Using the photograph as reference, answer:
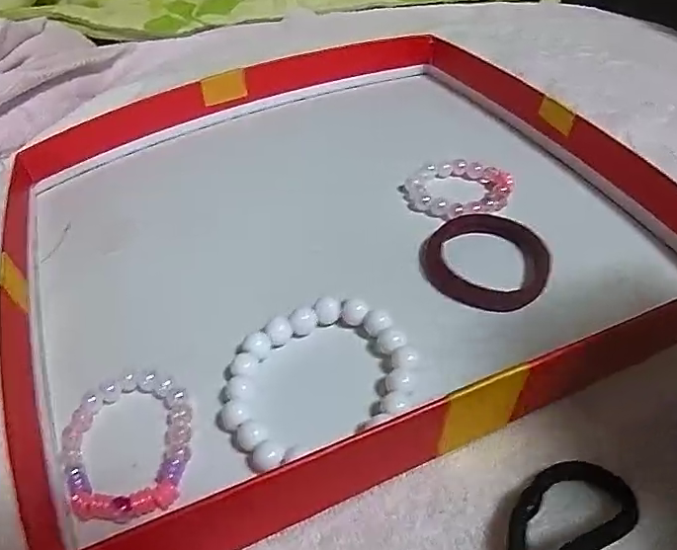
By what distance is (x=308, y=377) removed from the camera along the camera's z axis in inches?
7.63

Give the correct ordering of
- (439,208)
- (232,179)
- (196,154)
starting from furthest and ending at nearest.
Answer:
1. (196,154)
2. (232,179)
3. (439,208)

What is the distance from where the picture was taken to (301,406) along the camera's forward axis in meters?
0.18

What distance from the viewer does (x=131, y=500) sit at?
159 mm

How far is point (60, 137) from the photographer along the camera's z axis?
31.8cm

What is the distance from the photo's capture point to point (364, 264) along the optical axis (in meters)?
0.24

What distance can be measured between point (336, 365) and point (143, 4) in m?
0.60

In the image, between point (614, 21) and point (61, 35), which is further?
point (614, 21)

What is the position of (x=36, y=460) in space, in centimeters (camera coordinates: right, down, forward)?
(-9.5, 4.9, 16.4)

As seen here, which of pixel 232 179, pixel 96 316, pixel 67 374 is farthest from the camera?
pixel 232 179

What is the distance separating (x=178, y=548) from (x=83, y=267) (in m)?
0.16

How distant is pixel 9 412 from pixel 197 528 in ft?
0.25

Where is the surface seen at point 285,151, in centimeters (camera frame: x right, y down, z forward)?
(-2.9, -6.5, 31.3)

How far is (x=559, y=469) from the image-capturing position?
0.520ft

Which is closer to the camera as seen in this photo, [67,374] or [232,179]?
[67,374]

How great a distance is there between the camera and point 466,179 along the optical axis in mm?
280

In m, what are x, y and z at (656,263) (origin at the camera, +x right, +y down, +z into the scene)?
(0.132, -0.010, 0.233)

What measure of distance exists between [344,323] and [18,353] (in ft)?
0.39

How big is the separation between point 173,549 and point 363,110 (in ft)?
0.89

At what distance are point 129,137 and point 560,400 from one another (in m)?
0.28

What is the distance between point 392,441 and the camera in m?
0.15

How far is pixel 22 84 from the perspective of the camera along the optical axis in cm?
43.4

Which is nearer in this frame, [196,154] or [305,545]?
[305,545]
